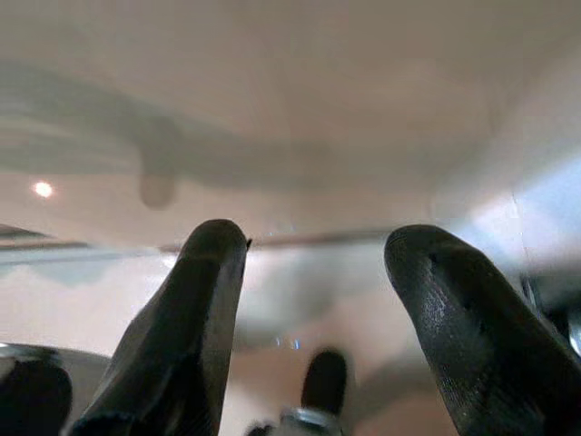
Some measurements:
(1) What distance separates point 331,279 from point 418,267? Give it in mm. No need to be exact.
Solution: 595
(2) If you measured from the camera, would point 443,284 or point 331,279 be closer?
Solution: point 443,284
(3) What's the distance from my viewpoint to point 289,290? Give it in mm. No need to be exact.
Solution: 671
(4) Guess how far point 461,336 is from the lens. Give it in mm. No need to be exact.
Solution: 68
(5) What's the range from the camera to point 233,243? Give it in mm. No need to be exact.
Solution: 91
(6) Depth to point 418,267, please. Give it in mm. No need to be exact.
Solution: 81
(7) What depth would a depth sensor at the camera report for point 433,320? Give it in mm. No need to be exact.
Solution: 78
